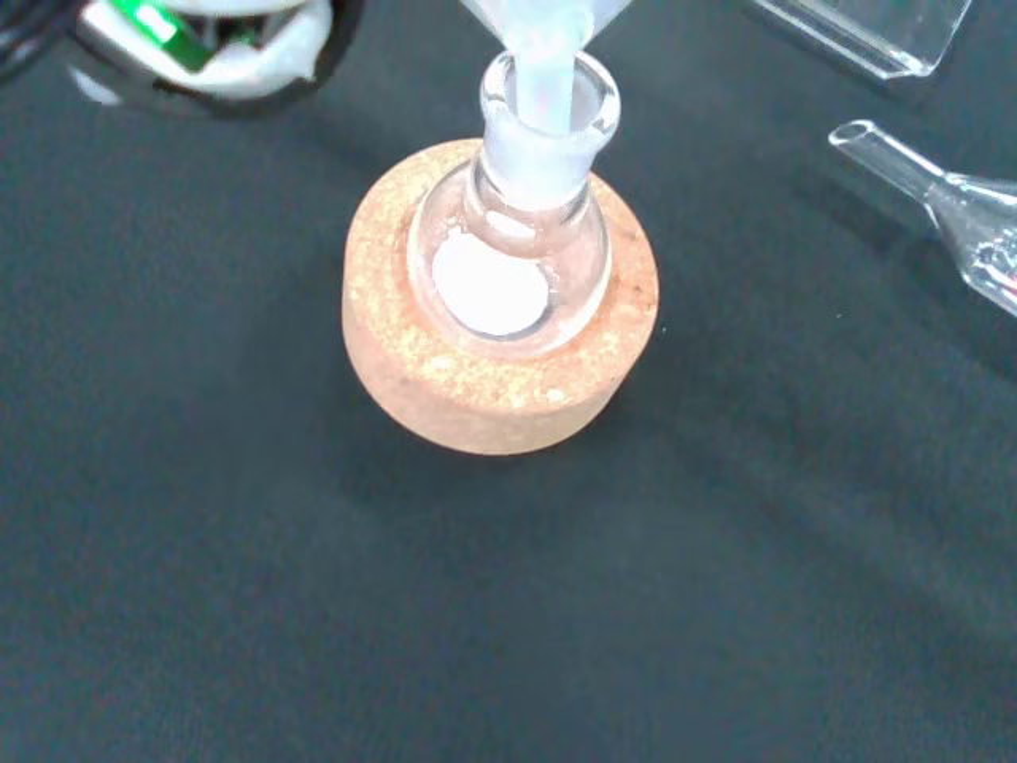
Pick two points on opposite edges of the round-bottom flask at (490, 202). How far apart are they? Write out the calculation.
Actual size ≈ 4.3 cm
Endpoints: (423, 199), (599, 209)
Size in the image = sqrt((599 - 423)^2 + (209 - 199)^2) = 176 px
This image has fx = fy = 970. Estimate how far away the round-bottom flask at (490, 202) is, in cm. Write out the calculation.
Distance from the camera = focal length * actual size / size in the image = 970 * 4.3 / 176 = 23.7 cm
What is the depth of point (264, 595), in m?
0.22
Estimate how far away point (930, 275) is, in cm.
30.5
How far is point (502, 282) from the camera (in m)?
0.23
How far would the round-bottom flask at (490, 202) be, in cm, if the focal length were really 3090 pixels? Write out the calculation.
Distance from the camera = focal length * actual size / size in the image = 3090 * 4.3 / 176 = 75.5 cm
